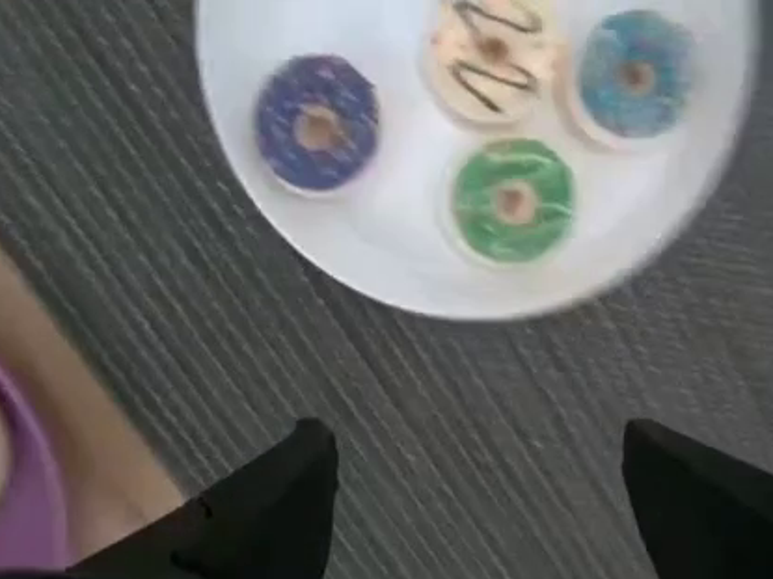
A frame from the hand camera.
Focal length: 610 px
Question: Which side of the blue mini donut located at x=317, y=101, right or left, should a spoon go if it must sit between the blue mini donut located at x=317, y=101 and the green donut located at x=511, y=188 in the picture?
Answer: right

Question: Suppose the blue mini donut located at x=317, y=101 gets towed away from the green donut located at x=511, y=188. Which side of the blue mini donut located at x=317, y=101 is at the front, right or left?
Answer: left

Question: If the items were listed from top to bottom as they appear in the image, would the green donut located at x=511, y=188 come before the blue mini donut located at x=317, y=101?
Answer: no

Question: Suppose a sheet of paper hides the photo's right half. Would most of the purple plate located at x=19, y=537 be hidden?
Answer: no

